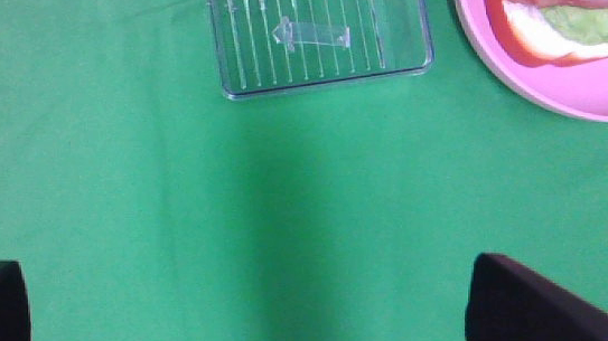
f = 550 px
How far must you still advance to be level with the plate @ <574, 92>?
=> approx. 26.9 cm
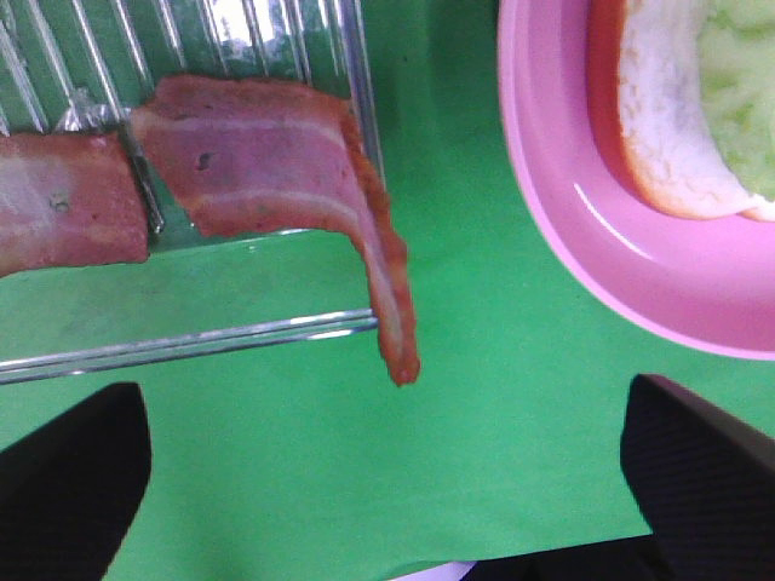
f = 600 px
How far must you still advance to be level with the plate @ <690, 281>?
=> approx. 7.8 cm
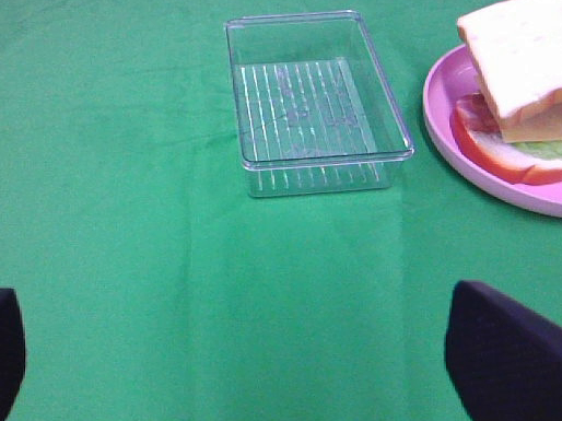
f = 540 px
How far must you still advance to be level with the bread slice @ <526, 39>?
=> approx. 33.3 cm
